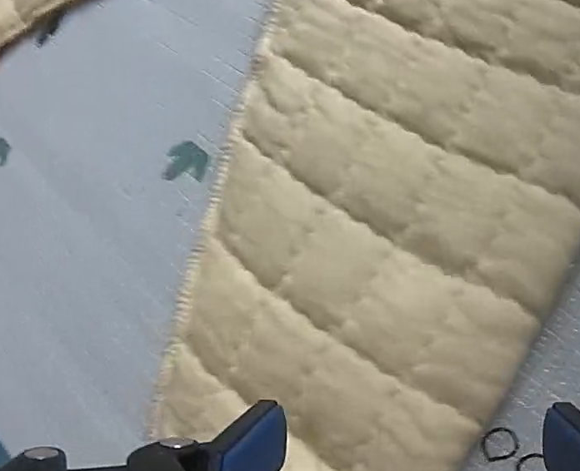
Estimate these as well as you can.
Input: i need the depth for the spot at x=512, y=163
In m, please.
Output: 0.210
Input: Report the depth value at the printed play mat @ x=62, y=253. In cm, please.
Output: 29.2
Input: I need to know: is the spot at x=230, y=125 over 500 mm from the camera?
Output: Nope
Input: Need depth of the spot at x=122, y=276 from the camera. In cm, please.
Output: 27.1
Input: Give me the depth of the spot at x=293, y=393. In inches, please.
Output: 8.7
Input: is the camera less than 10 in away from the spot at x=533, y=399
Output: Yep
